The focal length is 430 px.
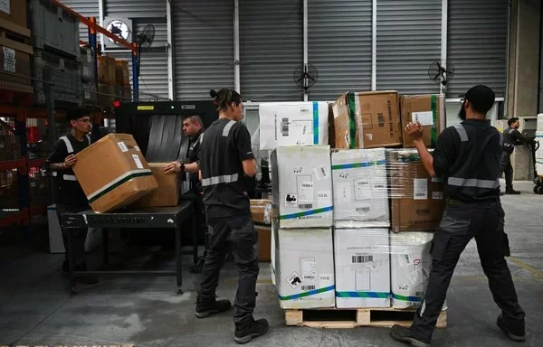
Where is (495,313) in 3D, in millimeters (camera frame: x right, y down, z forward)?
(1866, 1165, 3541)

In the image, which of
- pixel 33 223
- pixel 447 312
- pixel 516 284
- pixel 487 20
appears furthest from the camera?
pixel 487 20

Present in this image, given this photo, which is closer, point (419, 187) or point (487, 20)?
point (419, 187)

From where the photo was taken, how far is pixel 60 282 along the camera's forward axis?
443 centimetres

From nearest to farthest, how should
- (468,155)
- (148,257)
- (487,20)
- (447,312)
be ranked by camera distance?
(468,155), (447,312), (148,257), (487,20)

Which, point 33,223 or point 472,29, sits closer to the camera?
point 33,223

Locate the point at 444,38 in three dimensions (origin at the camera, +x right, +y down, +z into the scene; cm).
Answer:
(492, -384, 1205)

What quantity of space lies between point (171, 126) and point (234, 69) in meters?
7.48

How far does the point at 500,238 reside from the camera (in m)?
2.90

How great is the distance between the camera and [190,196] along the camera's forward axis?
461cm

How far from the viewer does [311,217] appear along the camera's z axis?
3.16 metres

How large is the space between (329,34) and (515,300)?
10400 mm

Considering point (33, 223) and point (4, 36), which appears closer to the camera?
point (4, 36)

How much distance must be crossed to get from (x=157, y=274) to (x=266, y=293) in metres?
1.07

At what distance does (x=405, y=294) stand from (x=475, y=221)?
771 mm

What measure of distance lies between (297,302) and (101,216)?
1.92 metres

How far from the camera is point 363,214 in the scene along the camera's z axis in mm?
3191

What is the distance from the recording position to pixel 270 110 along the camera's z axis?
11.0 feet

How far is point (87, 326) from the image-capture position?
3371 millimetres

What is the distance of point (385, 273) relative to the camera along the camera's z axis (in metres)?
3.20

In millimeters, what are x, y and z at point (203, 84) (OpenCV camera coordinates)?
(-2006, -2617, 12477)

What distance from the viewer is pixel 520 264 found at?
4.85 metres

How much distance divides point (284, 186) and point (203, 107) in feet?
6.91
